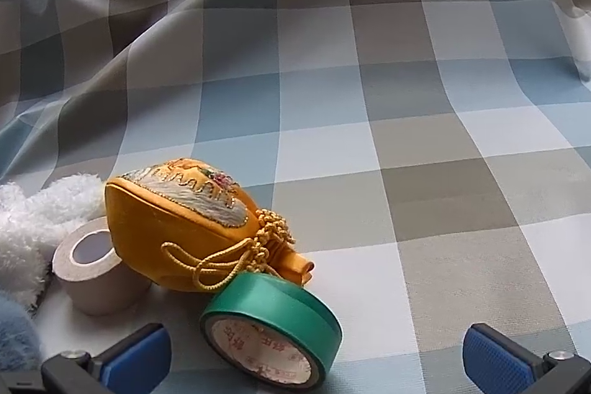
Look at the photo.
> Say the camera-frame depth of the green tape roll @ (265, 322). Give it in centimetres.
13.5
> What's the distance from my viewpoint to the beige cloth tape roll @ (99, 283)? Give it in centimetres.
19.0
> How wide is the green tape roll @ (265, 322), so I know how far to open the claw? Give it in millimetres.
43
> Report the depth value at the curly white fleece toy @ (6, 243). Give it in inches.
7.6
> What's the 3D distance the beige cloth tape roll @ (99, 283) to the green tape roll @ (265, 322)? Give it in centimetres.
9.9
